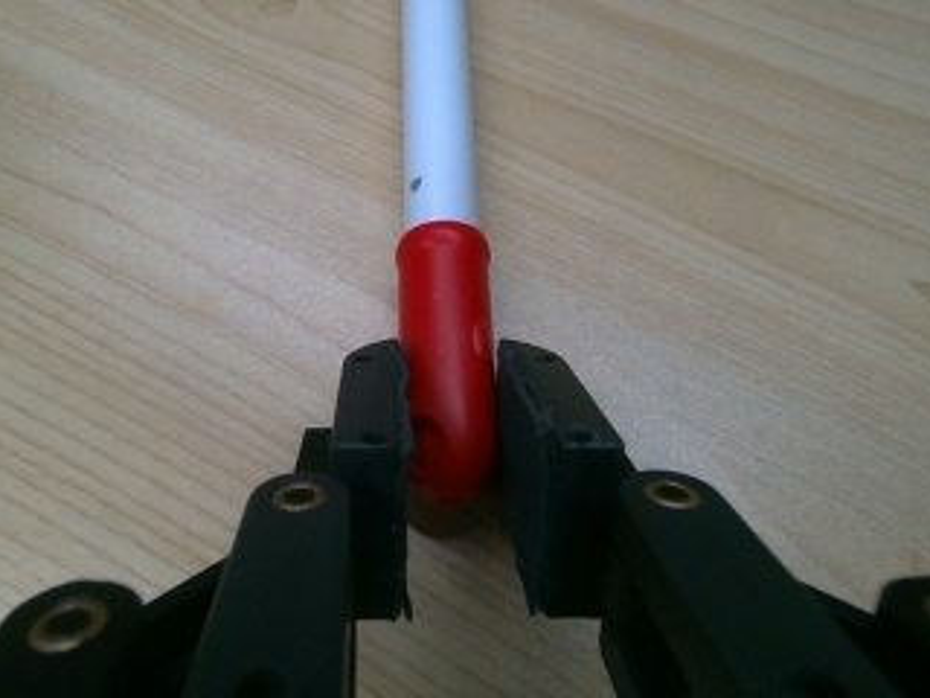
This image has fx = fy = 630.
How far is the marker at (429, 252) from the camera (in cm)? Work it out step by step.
Real size ≈ 1.4 cm
Opposite edges: (396, 254), (486, 251)
Size in pixels = √((486 − 396)² + (254 − 251)²) = 90 px
Distance from the camera = focal length × real size ÷ size in pixels = 630 × 1.4 ÷ 90 = 9.8 cm
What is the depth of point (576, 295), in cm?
12.4
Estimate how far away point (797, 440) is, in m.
0.11
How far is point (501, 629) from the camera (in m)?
0.10
